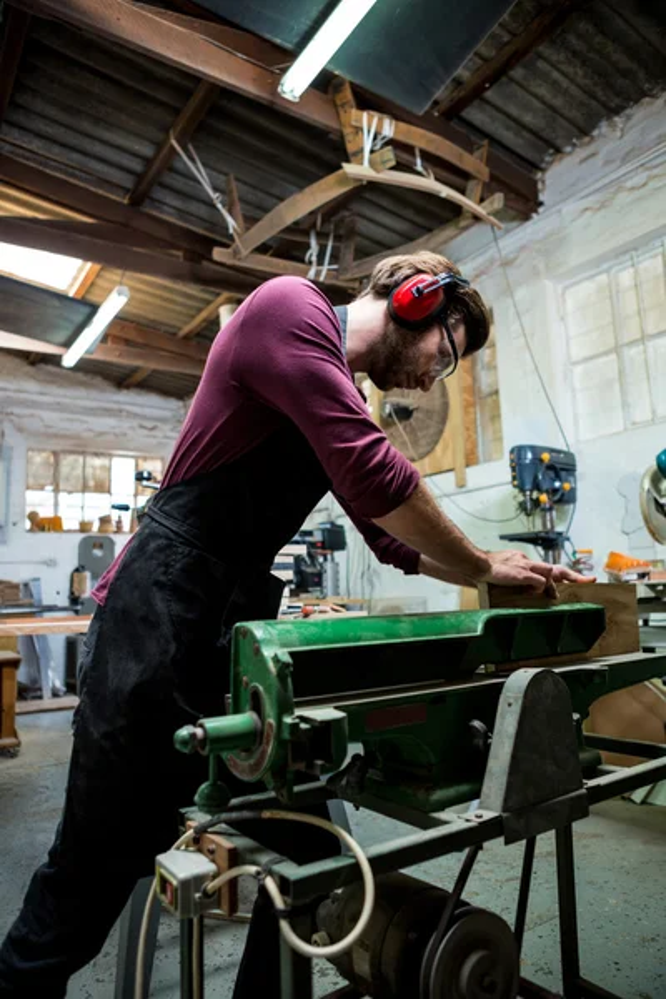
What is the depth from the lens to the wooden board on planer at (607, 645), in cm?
118.5
